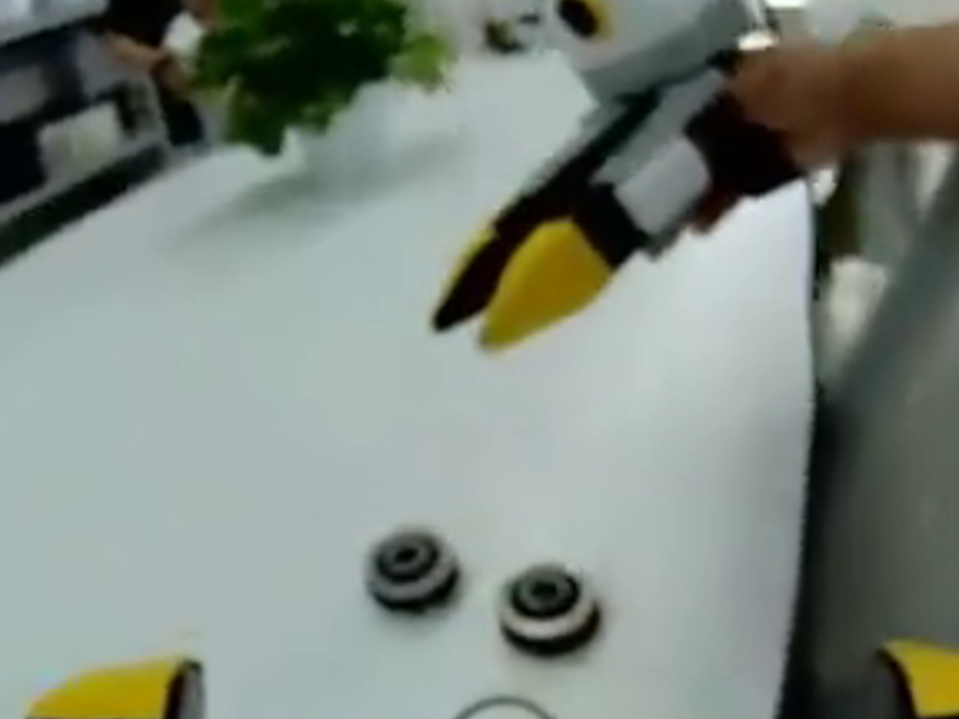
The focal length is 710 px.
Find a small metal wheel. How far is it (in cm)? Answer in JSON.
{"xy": [547, 607], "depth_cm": 27.3}
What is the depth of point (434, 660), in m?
0.278
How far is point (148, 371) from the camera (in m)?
0.546
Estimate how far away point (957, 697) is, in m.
0.077
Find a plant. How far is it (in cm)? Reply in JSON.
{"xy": [304, 41], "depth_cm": 79.3}
